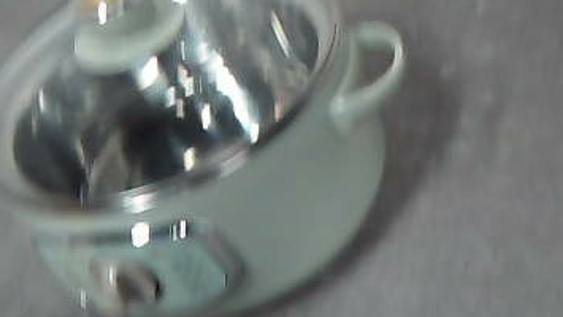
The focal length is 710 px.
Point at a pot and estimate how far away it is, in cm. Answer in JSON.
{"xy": [180, 133], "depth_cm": 56.5}
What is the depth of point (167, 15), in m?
0.421
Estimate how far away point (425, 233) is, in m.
0.481
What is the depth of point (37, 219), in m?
0.402
